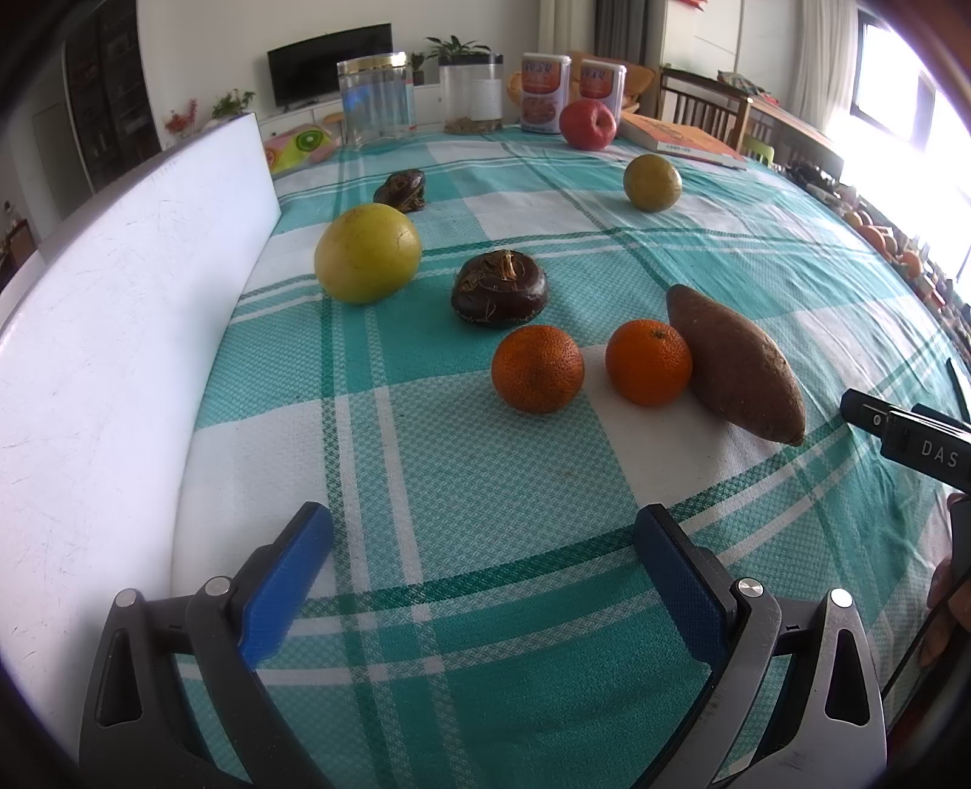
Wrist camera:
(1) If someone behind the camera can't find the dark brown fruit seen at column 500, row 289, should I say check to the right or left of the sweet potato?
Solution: left
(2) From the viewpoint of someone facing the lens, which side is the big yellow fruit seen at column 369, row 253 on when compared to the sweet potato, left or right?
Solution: right
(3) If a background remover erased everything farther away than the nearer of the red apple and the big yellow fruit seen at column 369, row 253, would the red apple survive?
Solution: no
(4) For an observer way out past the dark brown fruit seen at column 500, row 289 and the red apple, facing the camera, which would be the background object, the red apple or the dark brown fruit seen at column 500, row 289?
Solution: the dark brown fruit
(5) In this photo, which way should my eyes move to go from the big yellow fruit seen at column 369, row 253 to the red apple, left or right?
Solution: right
